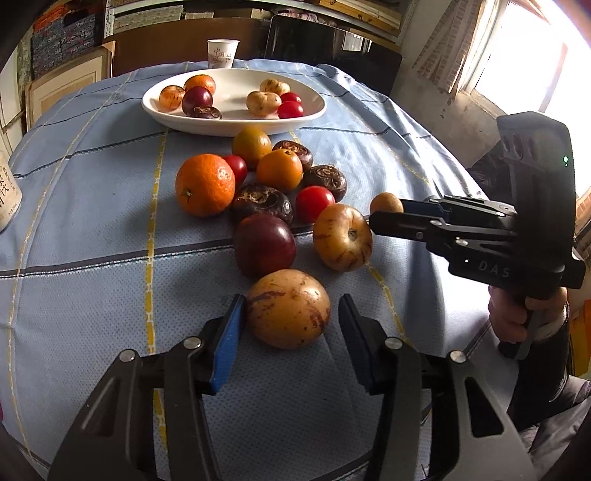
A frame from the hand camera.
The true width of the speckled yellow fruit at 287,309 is 4.2 centimetres.
